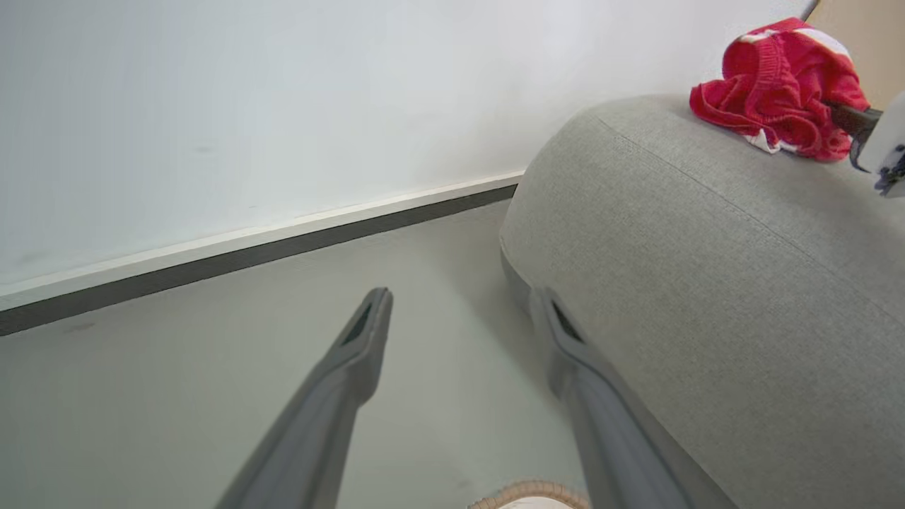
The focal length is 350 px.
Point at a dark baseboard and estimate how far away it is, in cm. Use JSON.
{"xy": [95, 297], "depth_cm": 42.3}
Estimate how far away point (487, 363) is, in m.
0.509
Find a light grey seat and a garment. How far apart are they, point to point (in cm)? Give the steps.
Light grey seat: at (715, 248), depth ≈ 30.5 cm
Garment: at (790, 75), depth ≈ 32.3 cm
Gap across the image ≈ 20.0 cm
Depth gap = 32.3 − 30.5 = 1.8 cm
Distance = √(gap across the image² + depth gap²) = √(20.0² + 1.8²) = 20.1 cm
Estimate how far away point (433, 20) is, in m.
0.444
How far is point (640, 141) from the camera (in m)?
0.356
